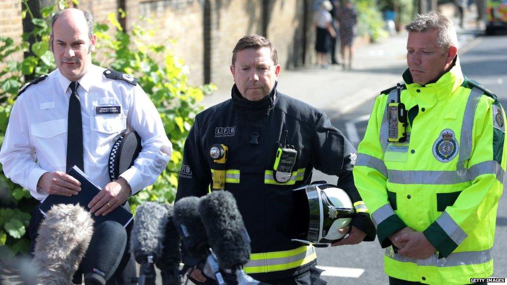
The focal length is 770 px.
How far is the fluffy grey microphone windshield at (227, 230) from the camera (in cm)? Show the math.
Endpoints: (212, 191), (240, 267)
Real size ≈ 27.8 cm
Size in the image = √((240 − 212)² + (267 − 191)²) = 81 px
Distance = focal length × real size / size in the image = 770 × 27.8 / 81 = 264.3 cm
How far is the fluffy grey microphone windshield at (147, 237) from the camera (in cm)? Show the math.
Endpoints: (154, 201), (141, 264)
Real size ≈ 22.6 cm
Size in the image = √((154 − 141)² + (264 − 201)²) = 64 px
Distance = focal length × real size / size in the image = 770 × 22.6 / 64 = 271.9 cm
